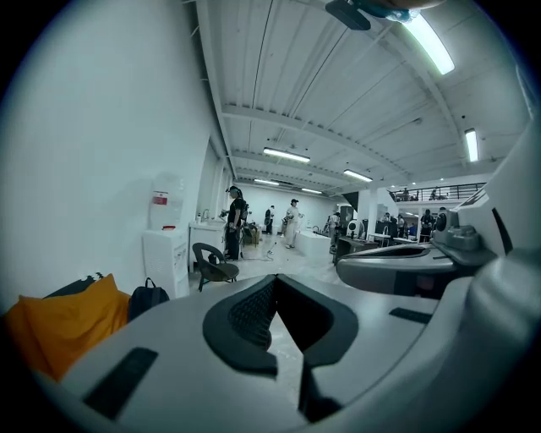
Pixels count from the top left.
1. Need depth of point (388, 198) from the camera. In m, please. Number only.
4.22
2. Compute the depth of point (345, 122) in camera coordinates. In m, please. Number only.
1.92
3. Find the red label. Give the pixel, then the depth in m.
(160, 200), 0.79 meters
